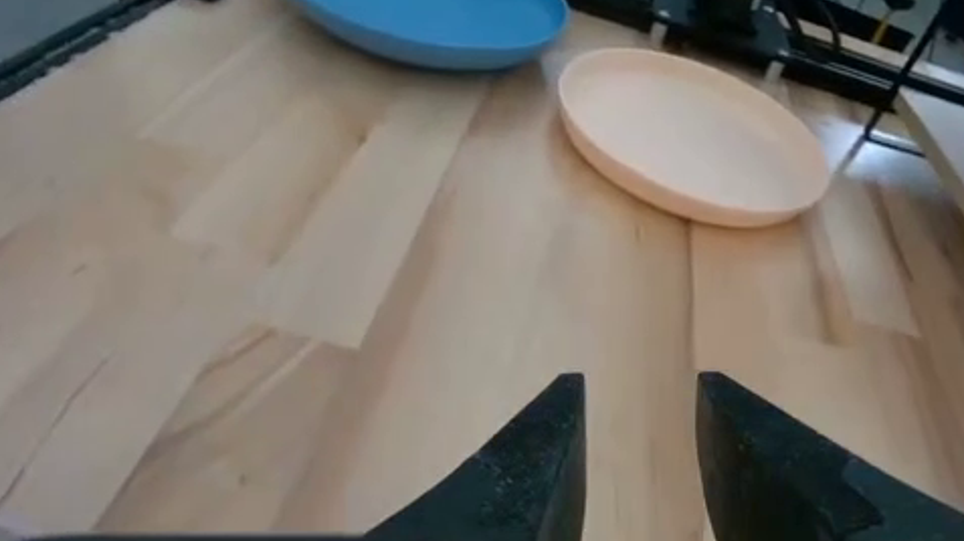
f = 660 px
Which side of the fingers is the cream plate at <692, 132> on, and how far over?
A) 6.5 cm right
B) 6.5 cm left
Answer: A
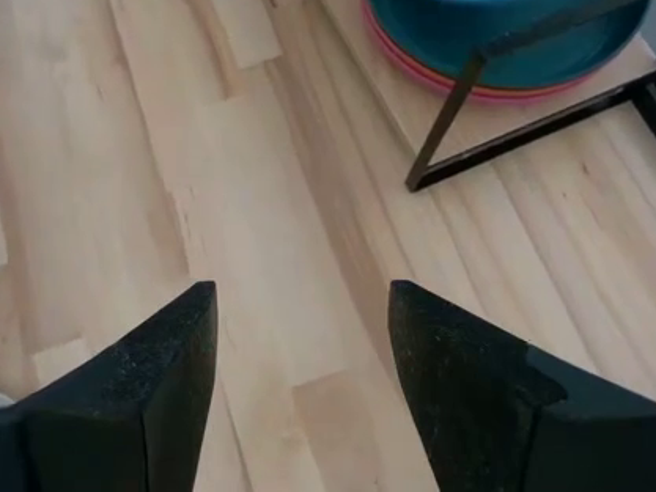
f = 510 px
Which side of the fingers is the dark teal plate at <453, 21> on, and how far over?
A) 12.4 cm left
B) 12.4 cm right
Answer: B
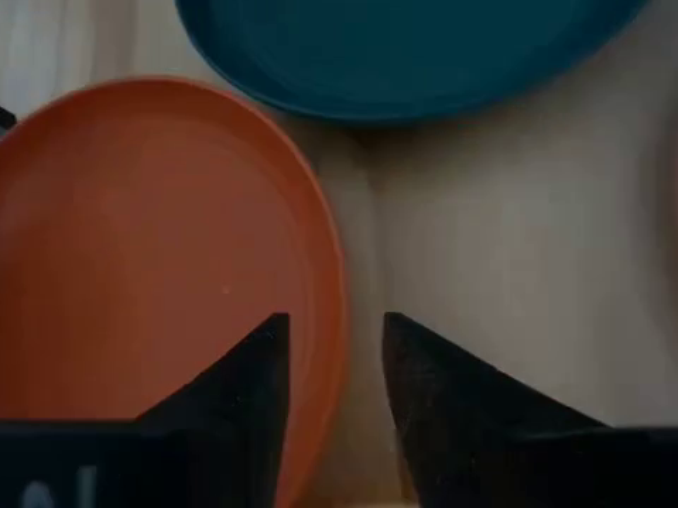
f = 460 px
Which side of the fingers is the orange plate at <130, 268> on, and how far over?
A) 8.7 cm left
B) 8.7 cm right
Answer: A
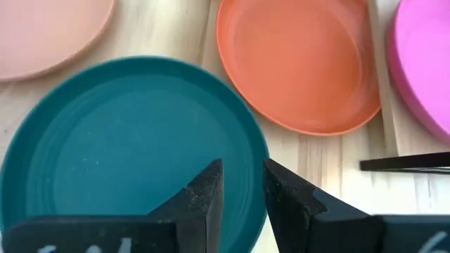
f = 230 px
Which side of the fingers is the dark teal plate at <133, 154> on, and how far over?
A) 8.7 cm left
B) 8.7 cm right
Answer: A
